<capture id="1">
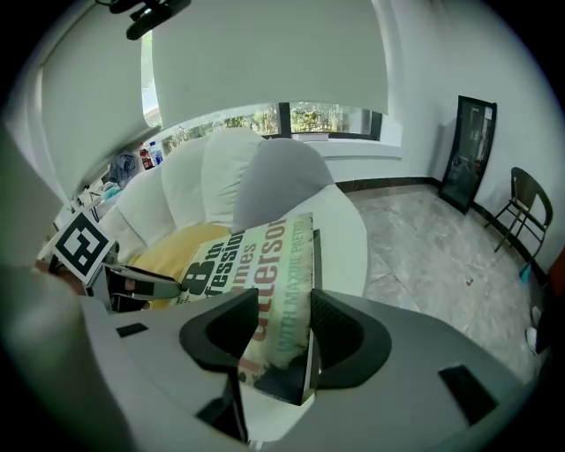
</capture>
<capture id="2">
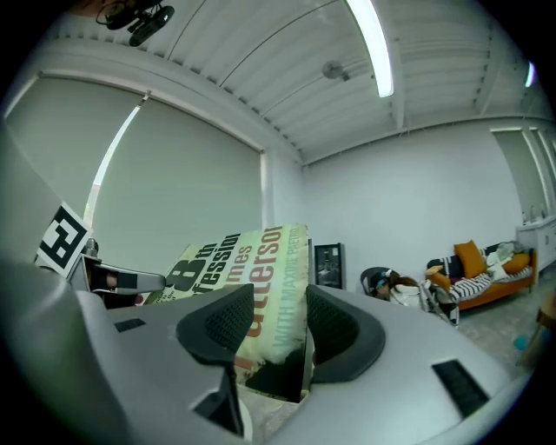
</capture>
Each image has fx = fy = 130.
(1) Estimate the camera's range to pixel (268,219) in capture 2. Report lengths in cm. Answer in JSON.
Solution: {"answer_cm": 178}
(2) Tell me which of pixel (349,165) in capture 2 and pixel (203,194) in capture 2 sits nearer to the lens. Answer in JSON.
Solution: {"answer": "pixel (203,194) in capture 2"}
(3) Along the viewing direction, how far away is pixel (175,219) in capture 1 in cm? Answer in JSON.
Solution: {"answer_cm": 43}
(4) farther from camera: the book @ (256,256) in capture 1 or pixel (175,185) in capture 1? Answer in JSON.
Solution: {"answer": "pixel (175,185) in capture 1"}
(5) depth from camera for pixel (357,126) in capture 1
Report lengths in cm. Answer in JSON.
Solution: {"answer_cm": 109}
